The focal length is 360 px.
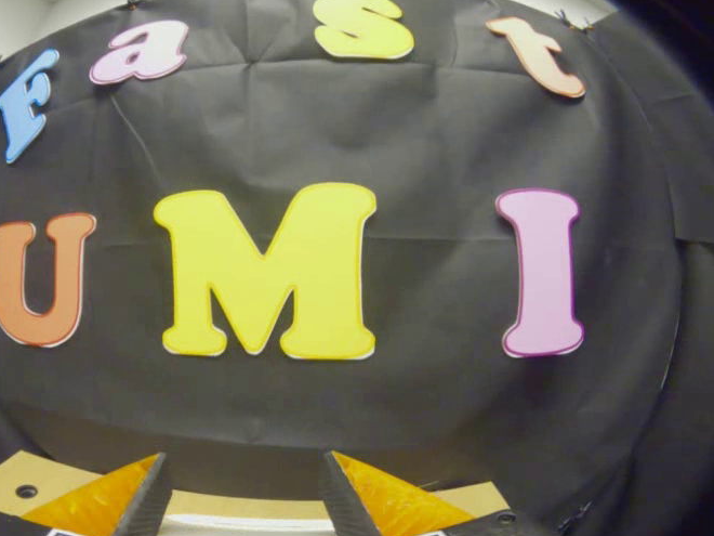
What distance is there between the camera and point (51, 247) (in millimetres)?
460

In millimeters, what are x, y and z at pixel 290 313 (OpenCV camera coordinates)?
(-102, 79, 517)

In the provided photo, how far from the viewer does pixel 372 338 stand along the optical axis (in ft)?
1.72

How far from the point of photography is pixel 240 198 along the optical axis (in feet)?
1.67

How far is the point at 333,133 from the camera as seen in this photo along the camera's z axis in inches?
20.87

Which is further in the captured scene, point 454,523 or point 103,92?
point 103,92

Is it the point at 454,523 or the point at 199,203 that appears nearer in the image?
the point at 454,523

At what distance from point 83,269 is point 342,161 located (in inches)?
19.62

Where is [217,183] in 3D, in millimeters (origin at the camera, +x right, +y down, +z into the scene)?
(-213, -160, 506)

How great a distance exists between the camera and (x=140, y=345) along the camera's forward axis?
481 millimetres

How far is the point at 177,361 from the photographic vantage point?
1.616 ft

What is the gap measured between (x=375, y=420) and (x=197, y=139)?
61.5 cm

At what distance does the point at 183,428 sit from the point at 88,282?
1.153ft

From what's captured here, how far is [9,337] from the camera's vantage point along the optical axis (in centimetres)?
42.3

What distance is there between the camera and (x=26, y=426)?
419mm

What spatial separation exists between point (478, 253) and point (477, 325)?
0.12 m

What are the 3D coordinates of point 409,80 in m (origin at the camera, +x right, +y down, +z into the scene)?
(0.124, -0.383, 0.538)

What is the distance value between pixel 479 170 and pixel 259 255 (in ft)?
1.31

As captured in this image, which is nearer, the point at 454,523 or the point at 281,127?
the point at 454,523

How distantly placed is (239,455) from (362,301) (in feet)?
1.23

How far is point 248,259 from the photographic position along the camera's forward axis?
0.51 m
